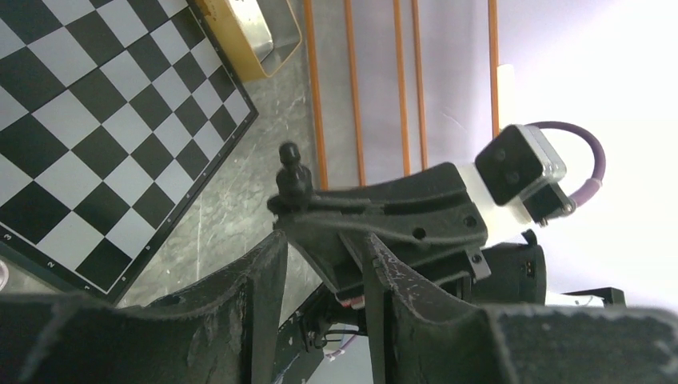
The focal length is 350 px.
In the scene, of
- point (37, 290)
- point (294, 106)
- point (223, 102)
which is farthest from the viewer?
point (294, 106)

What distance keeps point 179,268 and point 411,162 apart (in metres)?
0.521

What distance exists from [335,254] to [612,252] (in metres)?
0.727

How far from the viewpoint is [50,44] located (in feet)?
0.796

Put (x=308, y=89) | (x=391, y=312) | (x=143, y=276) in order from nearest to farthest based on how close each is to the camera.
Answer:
(x=391, y=312) < (x=143, y=276) < (x=308, y=89)

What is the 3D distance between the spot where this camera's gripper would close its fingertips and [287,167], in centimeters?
3.3

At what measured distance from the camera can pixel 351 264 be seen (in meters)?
0.207

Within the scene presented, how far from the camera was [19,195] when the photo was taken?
22.6cm

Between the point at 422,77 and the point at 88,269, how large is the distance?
25.10 inches

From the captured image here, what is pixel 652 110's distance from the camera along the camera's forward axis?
0.587 meters

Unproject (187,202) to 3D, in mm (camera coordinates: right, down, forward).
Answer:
(-151, 8, 345)

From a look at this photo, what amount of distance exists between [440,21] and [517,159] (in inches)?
21.89

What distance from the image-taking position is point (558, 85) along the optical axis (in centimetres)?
63.2

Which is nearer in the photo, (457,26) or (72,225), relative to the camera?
(72,225)

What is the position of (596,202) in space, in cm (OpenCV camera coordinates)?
(50.0, 1.5, 65.9)

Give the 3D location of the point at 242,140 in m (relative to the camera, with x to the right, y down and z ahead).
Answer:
(-0.123, -0.069, 0.443)

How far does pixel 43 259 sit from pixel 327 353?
49.0 centimetres

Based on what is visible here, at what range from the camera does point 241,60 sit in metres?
0.399

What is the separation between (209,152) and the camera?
1.217 ft

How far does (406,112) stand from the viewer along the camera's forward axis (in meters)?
0.711

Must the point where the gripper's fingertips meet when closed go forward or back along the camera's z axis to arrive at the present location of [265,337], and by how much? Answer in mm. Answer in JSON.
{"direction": "back", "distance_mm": 47}

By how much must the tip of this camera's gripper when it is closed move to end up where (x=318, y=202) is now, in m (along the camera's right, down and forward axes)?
(-0.004, -0.013, 0.022)

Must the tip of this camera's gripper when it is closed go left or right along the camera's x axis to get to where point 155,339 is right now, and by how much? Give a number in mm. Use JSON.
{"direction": "left", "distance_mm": 18}

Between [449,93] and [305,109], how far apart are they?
1.019ft

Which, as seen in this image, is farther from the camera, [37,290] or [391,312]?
[37,290]

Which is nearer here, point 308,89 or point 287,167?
point 287,167

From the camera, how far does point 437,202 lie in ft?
0.687
